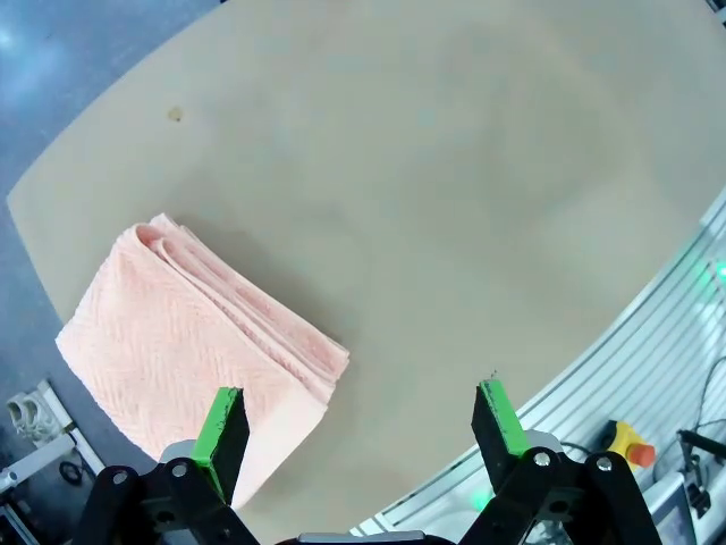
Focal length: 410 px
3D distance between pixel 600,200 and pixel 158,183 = 50.9 cm.
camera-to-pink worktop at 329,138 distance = Not visible.
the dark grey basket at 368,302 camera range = Not in frame.
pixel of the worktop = 455,204
